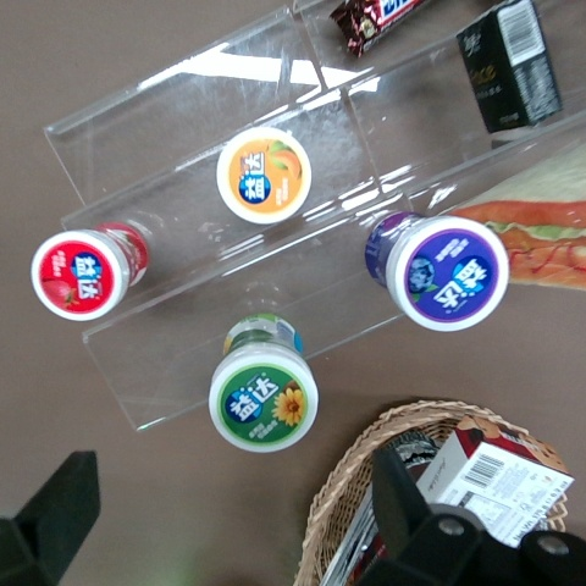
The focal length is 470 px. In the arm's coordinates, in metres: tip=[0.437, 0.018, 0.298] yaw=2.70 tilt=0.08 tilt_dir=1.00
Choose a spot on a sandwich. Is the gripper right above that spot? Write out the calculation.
Sandwich: pixel (571, 219)
Going straight down, the gripper lands at: (251, 368)
Gap right in the picture ≈ 0.150 m
Gap up in the picture ≈ 0.071 m
Picture right, in the arm's axes = (cos(yaw), sin(yaw)) = (cos(2.70), sin(2.70)) = (-0.904, 0.427)
Picture up, in the arm's axes = (-sin(yaw), cos(yaw)) = (-0.427, -0.904)
Move = gap right × picture right + gap up × picture up = 0.150 × (-0.904, 0.427) + 0.071 × (-0.427, -0.904) = (-0.166, 0.000) m
Target = tip + move = (0.437, 0.018) + (-0.166, 0.000) = (0.271, 0.018) m
Length of the move = √((-0.166)² + 0.000²) = 0.166 m
Lined up (within 0.02 m)? 0.166 ≥ 0.02, so no
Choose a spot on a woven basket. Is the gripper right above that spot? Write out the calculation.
Woven basket: pixel (436, 418)
Going straight down, the gripper lands at: (251, 368)
Gap right in the picture ≈ 0.155 m
Gap up in the picture ≈ -0.117 m
Picture right, in the arm's axes = (cos(yaw), sin(yaw)) = (cos(2.70), sin(2.70)) = (-0.904, 0.427)
Picture up, in the arm's axes = (-sin(yaw), cos(yaw)) = (-0.427, -0.904)
Move = gap right × picture right + gap up × picture up = 0.155 × (-0.904, 0.427) + (-0.117) × (-0.427, -0.904) = (-0.090, 0.172) m
Target = tip + move = (0.437, 0.018) + (-0.090, 0.172) = (0.347, 0.190) m
Length of the move = √((-0.090)² + 0.172²) = 0.194 m
Lined up (within 0.02 m)? 0.194 ≥ 0.02, so no
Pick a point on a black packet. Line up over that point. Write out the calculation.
Black packet: pixel (503, 49)
Going straight down, the gripper lands at: (251, 368)
Gap right in the picture ≈ 0.153 m
Gap up in the picture ≈ 0.168 m
Picture right, in the arm's axes = (cos(yaw), sin(yaw)) = (cos(2.70), sin(2.70)) = (-0.904, 0.427)
Picture up, in the arm's axes = (-sin(yaw), cos(yaw)) = (-0.427, -0.904)
Move = gap right × picture right + gap up × picture up = 0.153 × (-0.904, 0.427) + 0.168 × (-0.427, -0.904) = (-0.210, -0.087) m
Target = tip + move = (0.437, 0.018) + (-0.210, -0.087) = (0.227, -0.069) m
Length of the move = √((-0.210)² + (-0.087)²) = 0.227 m
Already lined up (within 0.02 m)? 0.227 ≥ 0.02, so no
